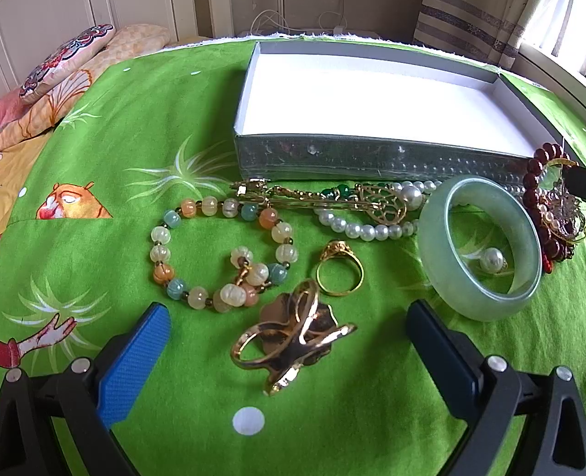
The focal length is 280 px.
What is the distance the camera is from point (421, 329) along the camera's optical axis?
0.316 feet

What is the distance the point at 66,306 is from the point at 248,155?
0.416ft

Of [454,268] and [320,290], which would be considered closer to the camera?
[454,268]

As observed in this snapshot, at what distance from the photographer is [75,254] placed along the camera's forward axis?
0.411ft

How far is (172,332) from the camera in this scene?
10.9 centimetres

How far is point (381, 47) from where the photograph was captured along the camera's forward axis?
0.228 meters

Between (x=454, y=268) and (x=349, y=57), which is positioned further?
(x=349, y=57)

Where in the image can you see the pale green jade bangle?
(437, 246)

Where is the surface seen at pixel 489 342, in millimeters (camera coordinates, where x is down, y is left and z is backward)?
(50, -93, -104)

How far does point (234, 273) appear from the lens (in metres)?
0.125

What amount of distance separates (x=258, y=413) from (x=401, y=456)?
6.0 centimetres

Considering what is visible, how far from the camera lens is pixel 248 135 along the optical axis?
128 millimetres

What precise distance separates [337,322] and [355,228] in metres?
0.045

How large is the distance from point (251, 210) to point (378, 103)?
151mm

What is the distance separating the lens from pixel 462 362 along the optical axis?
0.223 feet

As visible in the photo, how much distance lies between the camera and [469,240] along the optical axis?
0.444ft

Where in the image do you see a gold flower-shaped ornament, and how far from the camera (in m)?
(294, 337), 0.092 m

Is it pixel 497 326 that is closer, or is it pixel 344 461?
pixel 344 461

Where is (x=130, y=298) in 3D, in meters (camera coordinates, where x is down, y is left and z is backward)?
(0.029, 0.076, -0.116)
